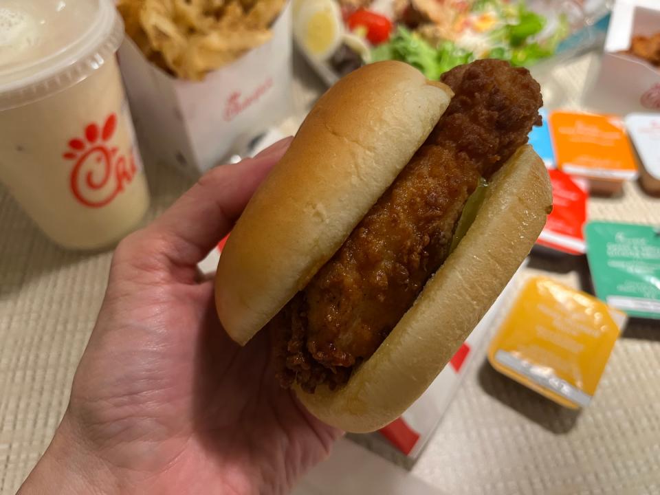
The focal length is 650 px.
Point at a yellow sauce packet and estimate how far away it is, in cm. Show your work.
Location: (557, 342)
Edges: (491, 342), (614, 342)
Size in pixels = 614 − 491 = 123 px
Physical size ≈ 5.5 cm
Depth = focal length × physical size / size in pixels = 650 × 5.5 / 123 = 29.1 cm
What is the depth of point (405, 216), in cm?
21.2
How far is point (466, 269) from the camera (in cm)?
20.3
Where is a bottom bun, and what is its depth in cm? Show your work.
Location: (445, 304)
Edges: (344, 430), (546, 170)
Size in pixels = √((546 − 344)² + (430 − 170)²) = 329 px
Physical size ≈ 10.4 cm
Depth = focal length × physical size / size in pixels = 650 × 10.4 / 329 = 20.5 cm
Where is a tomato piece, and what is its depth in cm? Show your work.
Location: (371, 25)
Edges: (350, 14), (389, 34)
Size in pixels = √((389 − 350)² + (34 − 14)²) = 44 px
Physical size ≈ 2.8 cm
Depth = focal length × physical size / size in pixels = 650 × 2.8 / 44 = 41.4 cm
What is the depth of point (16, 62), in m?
0.24
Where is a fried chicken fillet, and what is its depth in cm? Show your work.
Location: (406, 227)
Edges: (291, 384), (522, 71)
Size in pixels = √((522 − 291)² + (384 − 71)²) = 389 px
Physical size ≈ 12.8 cm
Depth = focal length × physical size / size in pixels = 650 × 12.8 / 389 = 21.4 cm
